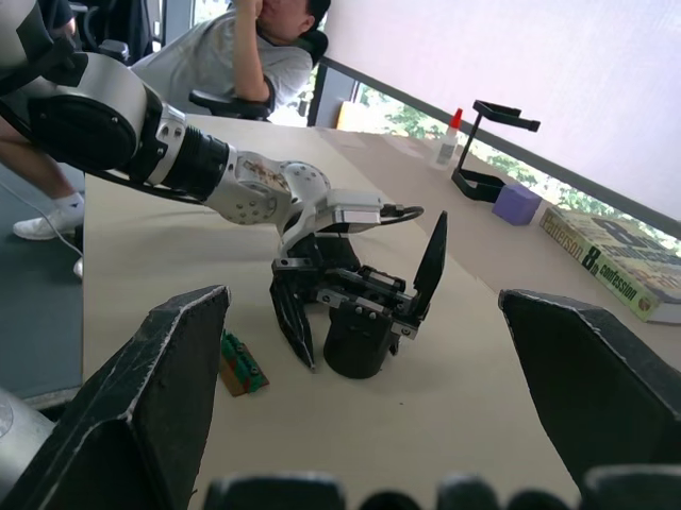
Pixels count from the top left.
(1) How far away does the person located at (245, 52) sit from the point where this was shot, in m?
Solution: 1.294 meters
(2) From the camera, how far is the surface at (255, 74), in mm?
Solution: 1321 millimeters
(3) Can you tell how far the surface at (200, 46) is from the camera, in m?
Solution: 1.388 meters
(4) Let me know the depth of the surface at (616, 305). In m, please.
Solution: 0.502 meters
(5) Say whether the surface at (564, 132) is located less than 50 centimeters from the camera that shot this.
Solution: No
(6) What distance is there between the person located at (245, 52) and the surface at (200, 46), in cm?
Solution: 20.9 centimeters
